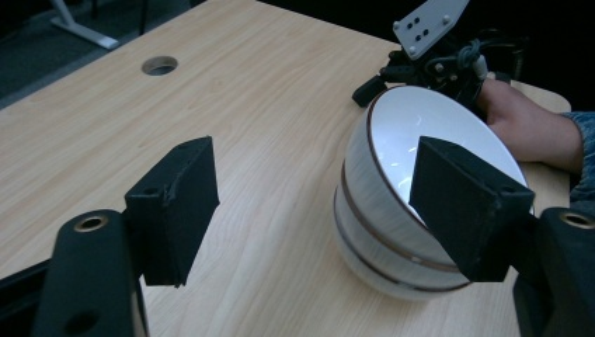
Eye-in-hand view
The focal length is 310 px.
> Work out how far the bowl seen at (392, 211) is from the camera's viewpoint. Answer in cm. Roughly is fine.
16 cm
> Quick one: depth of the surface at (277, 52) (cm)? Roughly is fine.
46 cm
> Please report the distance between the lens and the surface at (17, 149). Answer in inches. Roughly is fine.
13 in
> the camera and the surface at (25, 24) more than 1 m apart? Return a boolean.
true
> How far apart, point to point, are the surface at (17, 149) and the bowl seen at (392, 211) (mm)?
394 mm
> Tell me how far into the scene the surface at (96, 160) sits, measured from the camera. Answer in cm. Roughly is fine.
32 cm
